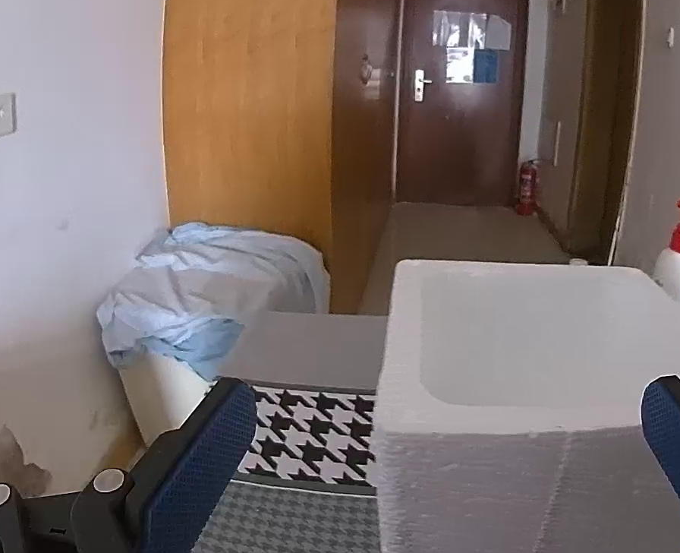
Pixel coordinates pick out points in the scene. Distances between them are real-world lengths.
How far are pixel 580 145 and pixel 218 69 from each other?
216.1 cm

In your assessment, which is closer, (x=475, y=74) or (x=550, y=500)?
(x=550, y=500)

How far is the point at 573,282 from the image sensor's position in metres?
0.289

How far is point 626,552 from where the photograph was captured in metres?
0.181

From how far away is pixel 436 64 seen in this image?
3.433m

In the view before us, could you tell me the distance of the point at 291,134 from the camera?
1373 millimetres

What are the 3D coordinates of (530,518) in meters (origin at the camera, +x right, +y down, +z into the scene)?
(0.077, 0.108, 0.173)

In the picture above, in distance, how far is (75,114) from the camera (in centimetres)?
100.2

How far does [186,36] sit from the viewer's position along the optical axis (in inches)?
51.26

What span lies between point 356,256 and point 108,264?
1079mm

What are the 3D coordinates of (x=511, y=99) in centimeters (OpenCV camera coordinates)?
(136.0, -145.0, 342.3)

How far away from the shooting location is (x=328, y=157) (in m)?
1.383

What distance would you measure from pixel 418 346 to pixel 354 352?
300mm

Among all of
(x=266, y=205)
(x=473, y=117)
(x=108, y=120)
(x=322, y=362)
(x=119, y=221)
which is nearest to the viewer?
(x=322, y=362)

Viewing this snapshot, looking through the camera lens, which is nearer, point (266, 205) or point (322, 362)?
point (322, 362)

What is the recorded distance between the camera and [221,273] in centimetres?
129.7

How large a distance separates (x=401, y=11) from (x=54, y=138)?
3186 mm

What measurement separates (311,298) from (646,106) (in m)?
1.618

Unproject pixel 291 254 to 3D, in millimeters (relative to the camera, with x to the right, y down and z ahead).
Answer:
(-147, -65, 1392)

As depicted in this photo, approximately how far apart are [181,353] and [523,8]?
3570mm

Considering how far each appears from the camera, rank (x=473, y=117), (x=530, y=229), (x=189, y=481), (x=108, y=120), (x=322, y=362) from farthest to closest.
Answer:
(x=473, y=117) > (x=530, y=229) > (x=108, y=120) > (x=322, y=362) > (x=189, y=481)

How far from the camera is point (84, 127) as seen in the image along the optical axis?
1047mm

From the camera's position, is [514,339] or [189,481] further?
[514,339]
